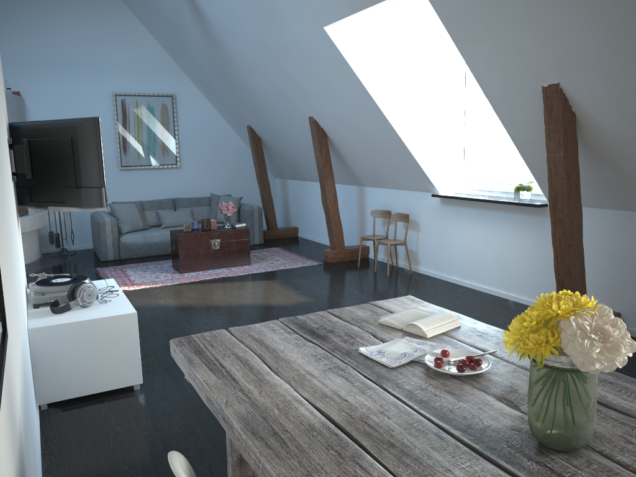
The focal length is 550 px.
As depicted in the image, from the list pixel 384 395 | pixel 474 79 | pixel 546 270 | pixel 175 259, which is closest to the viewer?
pixel 384 395

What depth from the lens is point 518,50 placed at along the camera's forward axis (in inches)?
145

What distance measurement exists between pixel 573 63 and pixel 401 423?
293 cm

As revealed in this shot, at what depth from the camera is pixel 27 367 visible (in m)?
2.53

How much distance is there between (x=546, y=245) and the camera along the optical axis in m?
4.83

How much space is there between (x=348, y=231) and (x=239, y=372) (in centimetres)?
617

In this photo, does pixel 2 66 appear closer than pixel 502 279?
No

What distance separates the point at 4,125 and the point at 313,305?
302 centimetres

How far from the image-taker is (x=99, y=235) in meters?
7.58

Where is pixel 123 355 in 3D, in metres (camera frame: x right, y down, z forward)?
(-1.20, 0.73, 3.42)

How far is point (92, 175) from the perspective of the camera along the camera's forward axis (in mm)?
3716

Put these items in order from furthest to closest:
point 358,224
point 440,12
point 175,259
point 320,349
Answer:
point 358,224 > point 175,259 > point 440,12 > point 320,349

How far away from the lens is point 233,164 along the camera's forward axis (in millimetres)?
9630

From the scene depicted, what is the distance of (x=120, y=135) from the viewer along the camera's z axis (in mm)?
8683

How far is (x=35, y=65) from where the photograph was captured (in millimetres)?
8045

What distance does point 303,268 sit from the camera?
6.87m

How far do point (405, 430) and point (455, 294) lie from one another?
14.1ft

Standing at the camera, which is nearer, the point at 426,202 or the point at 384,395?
the point at 384,395

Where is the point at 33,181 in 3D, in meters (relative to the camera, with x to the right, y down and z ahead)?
(-2.05, -0.41, 3.97)

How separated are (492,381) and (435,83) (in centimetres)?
470

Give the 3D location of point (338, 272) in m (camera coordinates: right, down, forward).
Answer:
(0.25, 0.41, 6.61)

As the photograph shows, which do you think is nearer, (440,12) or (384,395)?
(384,395)

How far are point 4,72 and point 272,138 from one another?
3936 mm
